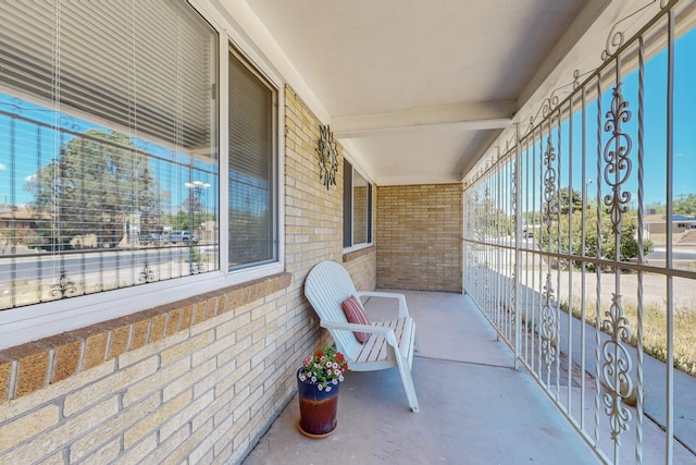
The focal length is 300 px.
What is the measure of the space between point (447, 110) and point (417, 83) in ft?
1.86

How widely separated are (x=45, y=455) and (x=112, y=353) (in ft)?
0.94

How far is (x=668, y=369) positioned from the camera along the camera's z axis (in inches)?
44.9

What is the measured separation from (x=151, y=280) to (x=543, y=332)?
2521mm

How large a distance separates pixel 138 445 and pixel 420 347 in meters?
2.70

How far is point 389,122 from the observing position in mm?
3027

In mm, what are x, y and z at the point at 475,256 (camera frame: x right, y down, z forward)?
(2155, 404, 4992)

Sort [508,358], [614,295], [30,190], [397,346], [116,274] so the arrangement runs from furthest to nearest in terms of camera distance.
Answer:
[508,358], [397,346], [614,295], [116,274], [30,190]

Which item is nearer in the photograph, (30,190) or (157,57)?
(30,190)

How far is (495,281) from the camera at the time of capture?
12.5ft

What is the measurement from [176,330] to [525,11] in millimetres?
2358

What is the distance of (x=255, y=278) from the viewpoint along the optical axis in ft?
6.15

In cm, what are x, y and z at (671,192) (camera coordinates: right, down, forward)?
(121, -15, 111)

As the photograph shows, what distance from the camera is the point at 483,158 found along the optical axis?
4.18 m

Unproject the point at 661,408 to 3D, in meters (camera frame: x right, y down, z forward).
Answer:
(2.17, 1.22, 2.04)

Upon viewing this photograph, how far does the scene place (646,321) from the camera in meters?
2.52

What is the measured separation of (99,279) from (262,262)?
1.04m

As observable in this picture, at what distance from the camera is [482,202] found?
4.55 m

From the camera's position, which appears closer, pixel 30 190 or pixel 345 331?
pixel 30 190

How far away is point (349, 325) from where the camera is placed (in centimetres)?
224

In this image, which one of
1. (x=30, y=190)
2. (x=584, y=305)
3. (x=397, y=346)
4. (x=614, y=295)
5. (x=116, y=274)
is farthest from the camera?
(x=397, y=346)

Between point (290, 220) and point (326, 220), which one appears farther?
point (326, 220)

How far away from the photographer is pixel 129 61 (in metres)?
1.17
